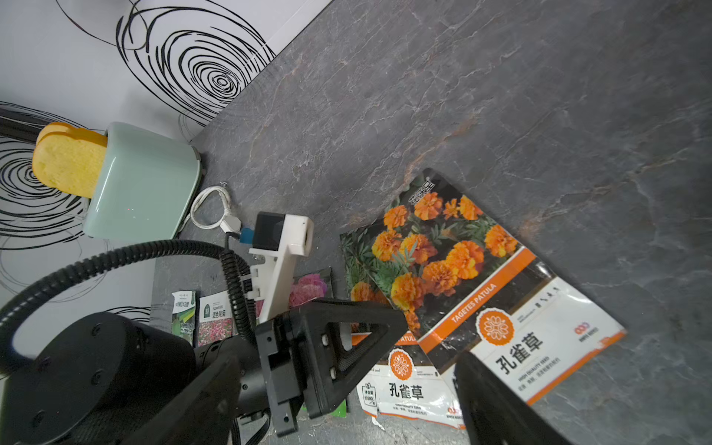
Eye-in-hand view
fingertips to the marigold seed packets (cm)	15
